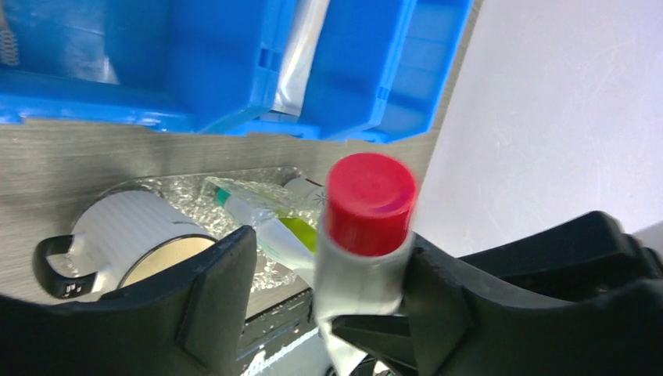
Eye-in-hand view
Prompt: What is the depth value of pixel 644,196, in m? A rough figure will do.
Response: 0.61m.

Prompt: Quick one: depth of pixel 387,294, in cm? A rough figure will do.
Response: 13cm.

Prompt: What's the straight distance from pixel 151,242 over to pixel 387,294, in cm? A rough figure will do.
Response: 17cm.

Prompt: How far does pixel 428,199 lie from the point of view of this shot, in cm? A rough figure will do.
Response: 86cm.

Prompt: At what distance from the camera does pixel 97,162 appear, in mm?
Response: 266mm.

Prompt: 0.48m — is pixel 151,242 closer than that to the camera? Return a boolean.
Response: True

